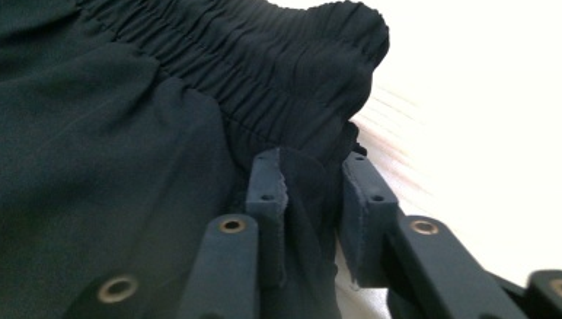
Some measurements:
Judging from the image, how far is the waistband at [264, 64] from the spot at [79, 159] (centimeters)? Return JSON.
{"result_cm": 7.4}
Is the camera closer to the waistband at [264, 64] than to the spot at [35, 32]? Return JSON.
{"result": true}
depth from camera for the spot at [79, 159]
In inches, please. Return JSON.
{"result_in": 4.0}
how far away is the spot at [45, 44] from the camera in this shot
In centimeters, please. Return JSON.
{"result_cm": 15.9}
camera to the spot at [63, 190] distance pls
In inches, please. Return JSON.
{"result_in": 3.8}
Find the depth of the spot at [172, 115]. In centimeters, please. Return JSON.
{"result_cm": 12.0}
